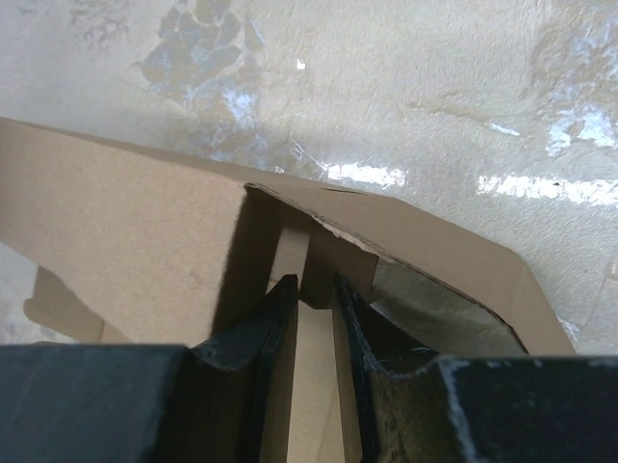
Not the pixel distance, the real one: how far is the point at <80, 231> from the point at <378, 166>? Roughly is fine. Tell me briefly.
Approximately 115 mm.

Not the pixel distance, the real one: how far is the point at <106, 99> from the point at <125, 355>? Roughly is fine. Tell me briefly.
Approximately 284 mm.

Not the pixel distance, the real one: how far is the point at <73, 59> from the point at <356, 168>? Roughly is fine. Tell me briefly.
Approximately 254 mm.

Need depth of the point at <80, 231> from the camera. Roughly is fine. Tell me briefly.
It's about 117 mm away.

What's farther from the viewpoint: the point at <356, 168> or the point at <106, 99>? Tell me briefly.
The point at <106, 99> sits farther back.

